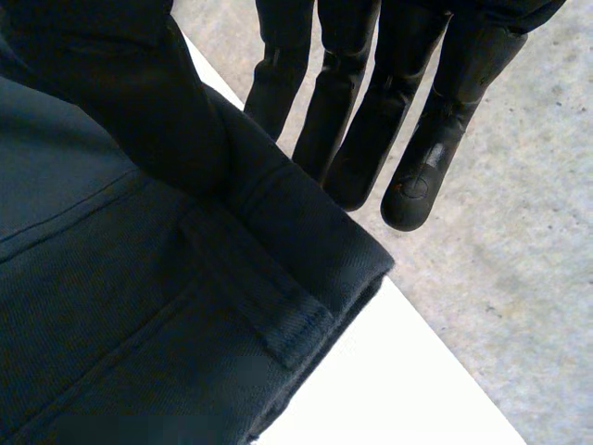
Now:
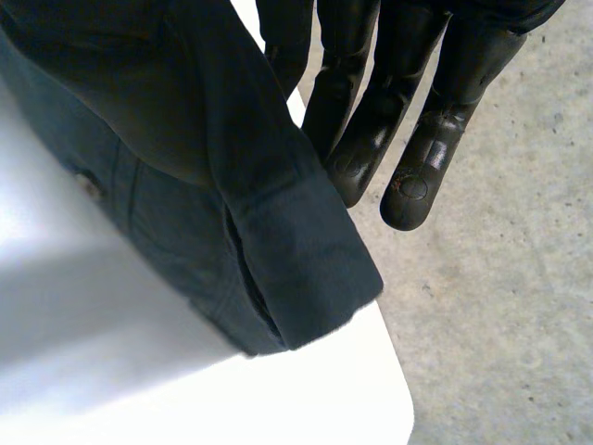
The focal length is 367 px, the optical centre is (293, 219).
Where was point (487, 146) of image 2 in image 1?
[495, 141]
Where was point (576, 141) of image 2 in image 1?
[587, 106]
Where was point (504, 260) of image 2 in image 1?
[565, 252]
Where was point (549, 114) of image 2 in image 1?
[546, 90]
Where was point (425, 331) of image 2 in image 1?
[509, 358]
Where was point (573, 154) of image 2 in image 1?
[589, 120]
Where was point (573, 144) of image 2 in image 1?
[584, 110]
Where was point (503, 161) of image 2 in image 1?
[519, 151]
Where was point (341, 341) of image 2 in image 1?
[425, 404]
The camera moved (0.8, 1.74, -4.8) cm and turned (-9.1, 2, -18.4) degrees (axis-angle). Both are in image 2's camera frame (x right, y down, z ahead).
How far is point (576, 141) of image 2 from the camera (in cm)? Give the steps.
In image 1: (587, 106)
Lens distortion: small
Corrected for the turn = (587, 106) rotated by (9.1, -2, 18.4) degrees = (608, 145)
Disparity in x = 608 - 576 = 32 px
Pixels from centre = 608 - 293 = 315 px
Depth = (focal length · move right - pixels from centre · move ahead) / disparity = (367 · 0.8 - 315 · (-4.8)) / 32 = (293.6 - (-1512)) / 32 = 1805.6 / 32 = 56.4 cm
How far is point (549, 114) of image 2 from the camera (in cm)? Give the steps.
In image 1: (546, 90)
Lens distortion: small
Corrected for the turn = (546, 90) rotated by (9.1, -2, 18.4) degrees = (578, 115)
Disparity in x = 578 - 549 = 29 px
Pixels from centre = 578 - 293 = 285 px
Depth = (focal length · move right - pixels from centre · move ahead) / disparity = (367 · 0.8 - 285 · (-4.8)) / 29 = (293.6 - (-1368)) / 29 = 1661.6 / 29 = 57.3 cm
